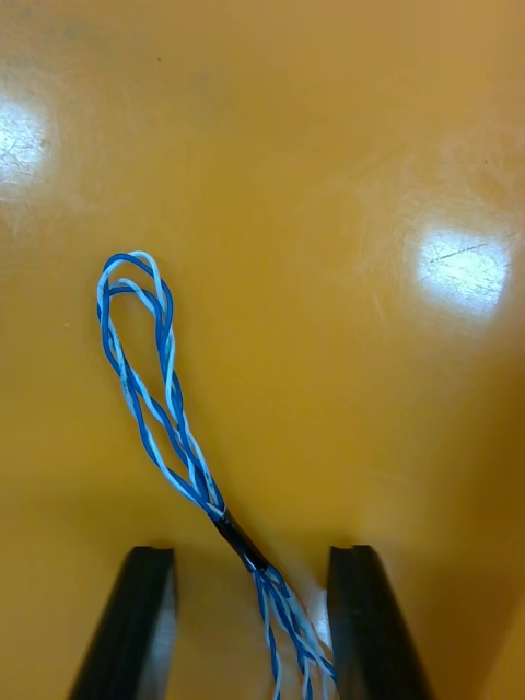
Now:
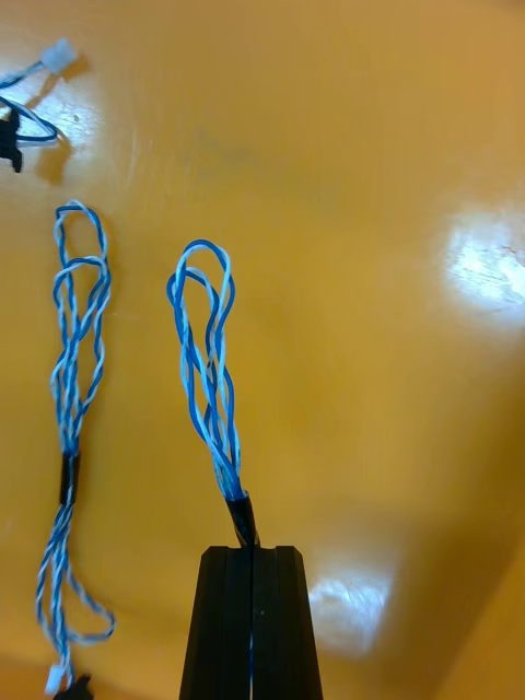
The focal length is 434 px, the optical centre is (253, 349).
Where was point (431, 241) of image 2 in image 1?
[367, 150]
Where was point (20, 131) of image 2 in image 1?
out of view
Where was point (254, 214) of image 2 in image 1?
[103, 123]
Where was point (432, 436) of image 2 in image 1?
[396, 435]
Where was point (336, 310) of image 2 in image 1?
[240, 260]
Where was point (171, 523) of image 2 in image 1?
[35, 597]
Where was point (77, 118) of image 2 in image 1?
out of view
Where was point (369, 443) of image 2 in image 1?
[308, 453]
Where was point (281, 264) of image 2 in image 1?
[152, 196]
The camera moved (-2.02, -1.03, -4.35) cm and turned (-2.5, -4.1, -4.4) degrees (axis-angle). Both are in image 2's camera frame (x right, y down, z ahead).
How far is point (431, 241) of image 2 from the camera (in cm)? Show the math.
Same point in image 1: (367, 150)
Lens distortion: small
Corrected for the turn = (367, 150) rotated by (2.5, 4.1, 4.4) degrees = (420, 133)
Parallax in y = 133 - 241 = -108 px
Pixels from centre = 133 - 349 = -216 px
Depth = (focal length · move down - pixels from centre · move ahead) / parallax = (434 · (-1.03) - (-216) · (-4.35)) / (-108) = (-447.02 - 939.6) / (-108) = -1386.62 / (-108) = 12.8 cm
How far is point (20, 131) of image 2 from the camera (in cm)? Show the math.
Same point in image 1: out of view, so can't triangulate
Depth by eye ≈ 12.0 cm
